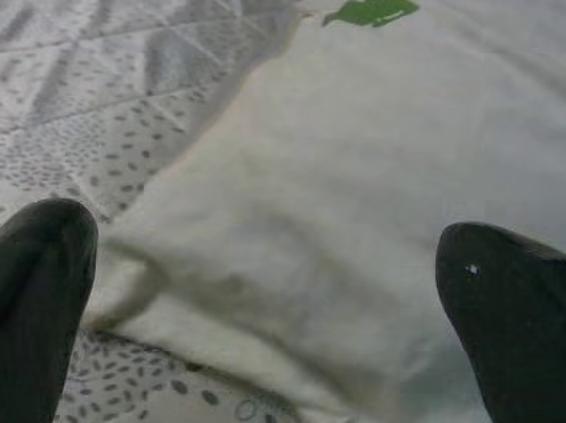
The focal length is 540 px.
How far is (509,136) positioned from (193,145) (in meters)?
0.14

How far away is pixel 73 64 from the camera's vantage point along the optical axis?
42.1 centimetres

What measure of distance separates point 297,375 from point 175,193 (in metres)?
0.10

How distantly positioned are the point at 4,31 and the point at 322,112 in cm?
33.9

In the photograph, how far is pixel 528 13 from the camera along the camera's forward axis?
0.897ft

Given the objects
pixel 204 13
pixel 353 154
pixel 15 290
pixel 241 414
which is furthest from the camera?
pixel 204 13

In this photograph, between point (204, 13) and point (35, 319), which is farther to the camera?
point (204, 13)

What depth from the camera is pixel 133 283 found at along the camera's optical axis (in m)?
0.26

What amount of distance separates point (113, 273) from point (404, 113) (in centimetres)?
15.6

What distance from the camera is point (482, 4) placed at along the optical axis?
0.28m

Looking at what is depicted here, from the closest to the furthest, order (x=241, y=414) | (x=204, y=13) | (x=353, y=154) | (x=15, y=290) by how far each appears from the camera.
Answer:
(x=15, y=290), (x=353, y=154), (x=241, y=414), (x=204, y=13)

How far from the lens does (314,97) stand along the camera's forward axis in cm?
23.6

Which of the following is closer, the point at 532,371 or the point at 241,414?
the point at 532,371

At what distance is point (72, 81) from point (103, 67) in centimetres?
3.5

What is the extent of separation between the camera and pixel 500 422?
8.7 centimetres

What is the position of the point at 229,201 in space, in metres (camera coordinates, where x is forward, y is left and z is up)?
(0.230, 0.023, 0.004)

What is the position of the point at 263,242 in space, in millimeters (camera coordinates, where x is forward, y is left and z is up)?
(223, 9, -13)

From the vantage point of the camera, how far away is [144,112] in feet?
1.31

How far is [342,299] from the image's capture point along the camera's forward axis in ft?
0.67

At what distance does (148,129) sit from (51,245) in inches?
12.55

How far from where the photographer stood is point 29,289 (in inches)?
2.68

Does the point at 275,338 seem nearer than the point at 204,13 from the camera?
Yes

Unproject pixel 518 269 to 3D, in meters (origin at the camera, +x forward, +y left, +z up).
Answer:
(0.082, -0.034, -0.008)
